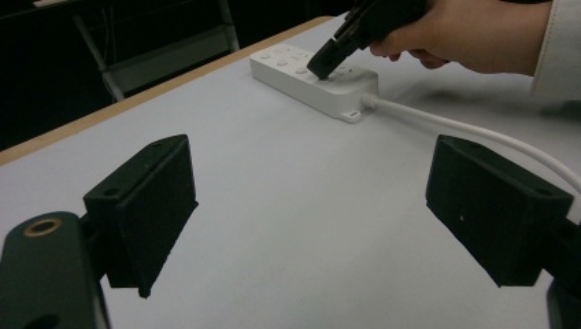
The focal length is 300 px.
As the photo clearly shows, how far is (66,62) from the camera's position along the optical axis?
1.494 metres

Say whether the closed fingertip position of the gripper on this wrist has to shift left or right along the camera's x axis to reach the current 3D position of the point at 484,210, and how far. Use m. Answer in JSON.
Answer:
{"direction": "right", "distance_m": 0.042}

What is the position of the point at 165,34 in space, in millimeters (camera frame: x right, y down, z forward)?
(-716, -740, 1686)

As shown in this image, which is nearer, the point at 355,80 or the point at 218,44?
the point at 355,80

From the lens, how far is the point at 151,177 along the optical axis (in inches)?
3.08

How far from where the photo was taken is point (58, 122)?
162.3 cm

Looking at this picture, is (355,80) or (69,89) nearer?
(355,80)

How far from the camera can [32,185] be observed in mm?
326

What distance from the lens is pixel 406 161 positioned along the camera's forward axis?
270mm

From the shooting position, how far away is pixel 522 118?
0.292m

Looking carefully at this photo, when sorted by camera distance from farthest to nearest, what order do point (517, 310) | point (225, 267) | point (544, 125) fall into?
point (544, 125) > point (225, 267) > point (517, 310)

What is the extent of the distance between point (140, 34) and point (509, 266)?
6.321 feet

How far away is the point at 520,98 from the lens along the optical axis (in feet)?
1.052

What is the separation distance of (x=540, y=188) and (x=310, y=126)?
0.903ft

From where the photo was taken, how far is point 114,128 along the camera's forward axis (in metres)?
0.402

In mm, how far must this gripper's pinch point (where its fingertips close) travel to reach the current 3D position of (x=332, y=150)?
190

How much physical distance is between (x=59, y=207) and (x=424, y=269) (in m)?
0.329

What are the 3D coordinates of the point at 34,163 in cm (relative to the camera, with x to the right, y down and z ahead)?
(-31.3, -0.1, 36.0)

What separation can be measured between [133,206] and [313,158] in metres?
0.230

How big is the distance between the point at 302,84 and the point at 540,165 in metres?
0.247

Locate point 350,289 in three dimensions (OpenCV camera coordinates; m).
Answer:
(0.037, 0.078, 0.185)

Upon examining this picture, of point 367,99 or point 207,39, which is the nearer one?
point 367,99

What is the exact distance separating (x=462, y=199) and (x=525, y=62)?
0.260m

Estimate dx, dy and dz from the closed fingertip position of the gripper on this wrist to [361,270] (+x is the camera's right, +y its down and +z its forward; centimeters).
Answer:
(3.6, 6.7, 8.3)

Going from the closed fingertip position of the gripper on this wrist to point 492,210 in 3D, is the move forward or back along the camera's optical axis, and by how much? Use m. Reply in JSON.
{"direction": "back", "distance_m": 0.035}

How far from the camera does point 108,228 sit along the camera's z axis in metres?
0.069

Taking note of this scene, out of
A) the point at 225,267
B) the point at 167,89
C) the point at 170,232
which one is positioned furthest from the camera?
the point at 167,89
